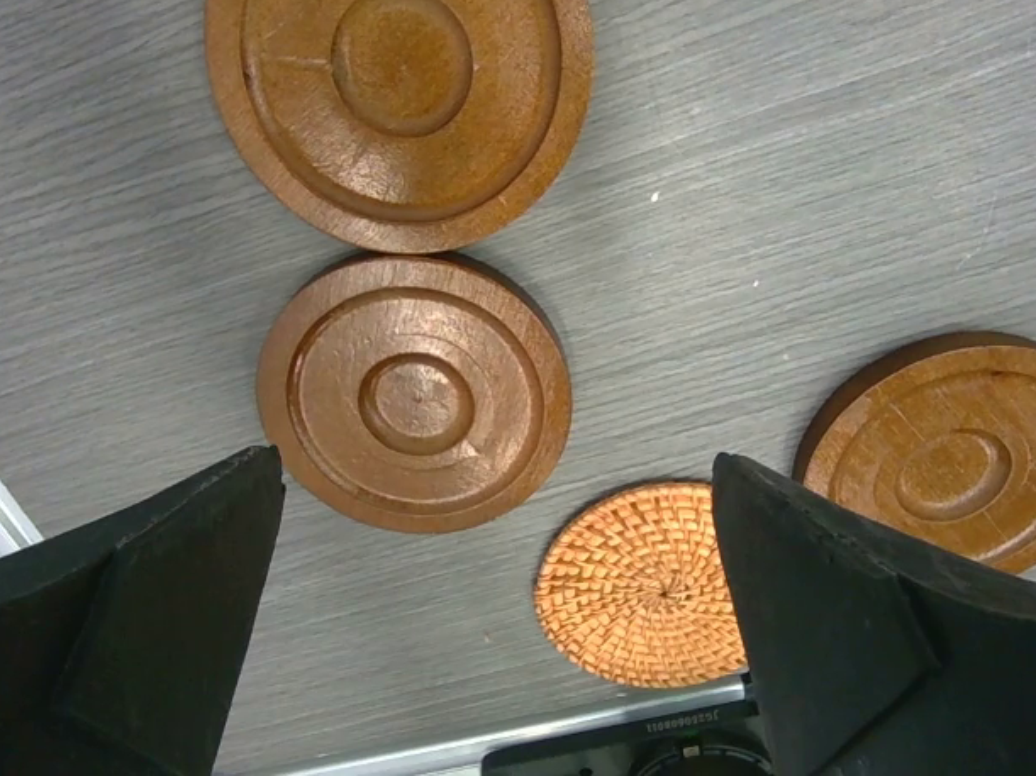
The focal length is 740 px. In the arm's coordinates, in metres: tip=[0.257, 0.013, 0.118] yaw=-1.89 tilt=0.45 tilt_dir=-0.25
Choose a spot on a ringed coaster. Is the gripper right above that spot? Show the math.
Ringed coaster: at (414, 392)
Going straight down, the gripper lands at: (508, 307)
Offset right in the image ~ -0.032 m
Offset up in the image ~ -0.033 m
Image right, in the arm's axes = (cos(yaw), sin(yaw)) = (cos(-1.89), sin(-1.89)) = (-0.314, -0.949)
Image up, in the arm's axes = (-sin(yaw), cos(yaw)) = (0.949, -0.314)
Move = offset right * image right + offset up * image up = -0.032 * (-0.314, -0.949) + (-0.033) * (0.949, -0.314) = (-0.021, 0.041) m
New position = tip + move = (0.257, 0.013) + (-0.021, 0.041) = (0.236, 0.054) m
Length of the move = sqrt((-0.021)**2 + 0.041**2) = 0.046 m
Lined up (within 0.02 m)? 0.046 >= 0.02, so no
